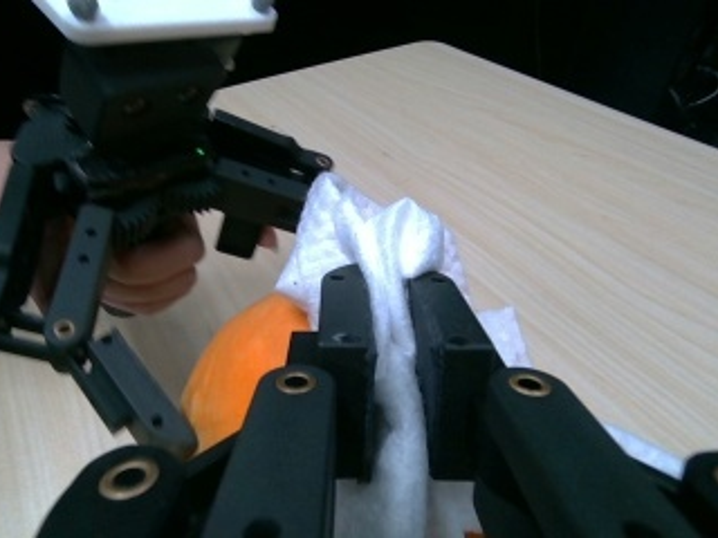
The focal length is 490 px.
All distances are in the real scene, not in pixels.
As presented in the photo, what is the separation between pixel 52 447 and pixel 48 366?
5.2 centimetres

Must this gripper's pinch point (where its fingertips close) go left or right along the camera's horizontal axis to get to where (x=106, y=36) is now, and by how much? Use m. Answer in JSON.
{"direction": "left", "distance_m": 0.072}

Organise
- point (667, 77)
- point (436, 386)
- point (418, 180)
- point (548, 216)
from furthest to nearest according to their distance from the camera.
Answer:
point (667, 77) → point (418, 180) → point (548, 216) → point (436, 386)

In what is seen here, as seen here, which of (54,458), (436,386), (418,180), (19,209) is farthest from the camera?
(418,180)

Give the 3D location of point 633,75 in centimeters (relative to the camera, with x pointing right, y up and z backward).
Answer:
(81.5, 57.8, -148.5)

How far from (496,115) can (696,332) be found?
294mm

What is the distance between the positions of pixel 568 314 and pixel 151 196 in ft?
0.793

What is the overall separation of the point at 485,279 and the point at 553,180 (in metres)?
0.145

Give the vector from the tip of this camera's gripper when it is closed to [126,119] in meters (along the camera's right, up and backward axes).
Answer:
(-0.077, 0.054, -0.039)

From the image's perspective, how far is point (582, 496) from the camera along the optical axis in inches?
1.97

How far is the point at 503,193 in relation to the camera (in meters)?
0.393

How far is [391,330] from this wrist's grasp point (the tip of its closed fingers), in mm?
19

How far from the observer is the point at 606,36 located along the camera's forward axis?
1458mm

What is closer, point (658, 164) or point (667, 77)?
point (658, 164)

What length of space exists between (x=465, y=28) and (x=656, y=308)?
3.687ft

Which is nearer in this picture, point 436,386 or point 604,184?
point 436,386

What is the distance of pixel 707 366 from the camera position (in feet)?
0.891

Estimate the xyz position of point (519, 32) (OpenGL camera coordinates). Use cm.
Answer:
(45.8, 67.9, -141.7)

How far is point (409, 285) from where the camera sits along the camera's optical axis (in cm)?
10.1

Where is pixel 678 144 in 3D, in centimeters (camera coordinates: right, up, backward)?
(29.5, 11.5, -46.4)

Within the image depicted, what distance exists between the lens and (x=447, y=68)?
1.962ft

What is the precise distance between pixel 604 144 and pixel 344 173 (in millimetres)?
247

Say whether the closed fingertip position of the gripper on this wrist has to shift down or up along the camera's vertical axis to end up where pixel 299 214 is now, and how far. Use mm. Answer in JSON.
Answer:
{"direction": "up", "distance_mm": 28}

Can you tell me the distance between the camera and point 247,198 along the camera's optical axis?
7.30 inches

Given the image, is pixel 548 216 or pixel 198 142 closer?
pixel 198 142

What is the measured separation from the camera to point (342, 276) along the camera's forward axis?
9.6 centimetres

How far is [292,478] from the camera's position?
0.169ft
